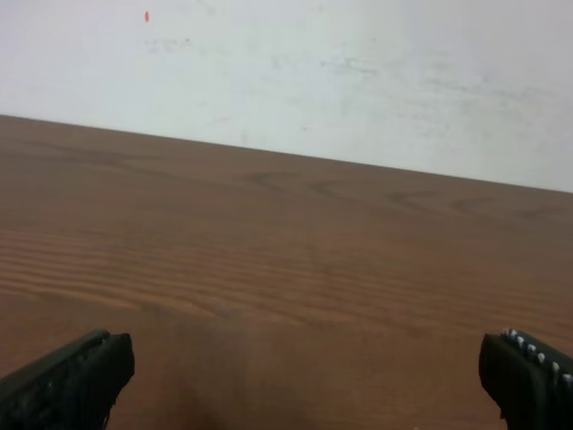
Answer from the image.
Input: Can you tell me which is farther away, the spot at pixel <376, 238> or the white wall at <404, 72>?
Output: The white wall at <404, 72>.
Input: How far back from the lens is the spot at pixel <149, 226>? Round it.
Output: Around 41 cm.
Input: Which of the spot at pixel <408, 124> and the spot at pixel <229, 345> is at the greater distance from the camera?
Output: The spot at pixel <408, 124>.
